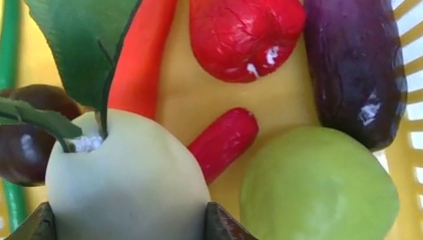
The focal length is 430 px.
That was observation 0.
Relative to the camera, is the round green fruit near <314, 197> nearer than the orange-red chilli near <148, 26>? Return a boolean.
True
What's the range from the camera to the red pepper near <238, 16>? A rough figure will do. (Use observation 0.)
About 22 centimetres
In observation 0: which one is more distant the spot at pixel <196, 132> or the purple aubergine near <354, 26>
The spot at pixel <196, 132>
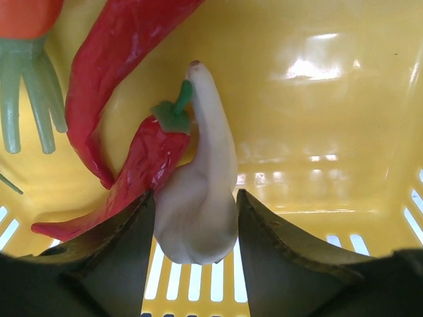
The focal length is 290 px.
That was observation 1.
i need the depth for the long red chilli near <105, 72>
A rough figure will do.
About 11 centimetres
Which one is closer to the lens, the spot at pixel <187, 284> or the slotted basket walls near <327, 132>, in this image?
The slotted basket walls near <327, 132>
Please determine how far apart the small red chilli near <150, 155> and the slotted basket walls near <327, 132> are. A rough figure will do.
About 9 centimetres
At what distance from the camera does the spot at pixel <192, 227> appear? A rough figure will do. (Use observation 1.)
About 14 centimetres
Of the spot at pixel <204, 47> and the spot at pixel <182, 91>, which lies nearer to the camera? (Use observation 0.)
The spot at pixel <204, 47>
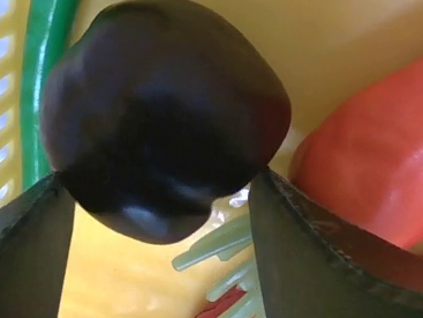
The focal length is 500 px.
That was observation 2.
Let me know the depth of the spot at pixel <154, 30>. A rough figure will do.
About 12 centimetres
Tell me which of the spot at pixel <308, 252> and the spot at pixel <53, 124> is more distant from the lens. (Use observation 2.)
The spot at pixel <53, 124>
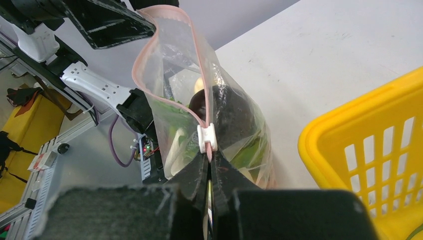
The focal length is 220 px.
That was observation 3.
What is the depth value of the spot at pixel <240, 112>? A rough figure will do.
About 16 centimetres
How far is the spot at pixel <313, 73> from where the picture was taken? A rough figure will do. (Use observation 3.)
About 51 centimetres
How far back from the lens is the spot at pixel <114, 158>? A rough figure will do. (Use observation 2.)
About 12 centimetres
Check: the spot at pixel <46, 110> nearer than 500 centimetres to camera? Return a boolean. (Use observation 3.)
True
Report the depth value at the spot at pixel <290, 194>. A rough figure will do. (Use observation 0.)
About 21 centimetres
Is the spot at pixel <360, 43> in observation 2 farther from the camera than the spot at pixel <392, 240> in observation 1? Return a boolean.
False
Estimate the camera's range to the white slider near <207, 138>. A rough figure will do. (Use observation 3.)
About 12 centimetres
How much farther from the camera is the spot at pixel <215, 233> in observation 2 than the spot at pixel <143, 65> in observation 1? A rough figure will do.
5 centimetres
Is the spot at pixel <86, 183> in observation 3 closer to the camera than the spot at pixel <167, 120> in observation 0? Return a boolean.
False
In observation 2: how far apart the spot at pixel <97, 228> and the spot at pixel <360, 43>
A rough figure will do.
About 13 centimetres
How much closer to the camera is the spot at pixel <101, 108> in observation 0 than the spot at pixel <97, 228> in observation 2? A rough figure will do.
9 centimetres
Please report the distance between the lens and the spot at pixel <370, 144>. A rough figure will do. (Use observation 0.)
About 23 centimetres
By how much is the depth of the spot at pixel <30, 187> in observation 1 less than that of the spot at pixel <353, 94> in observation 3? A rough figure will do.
23 centimetres
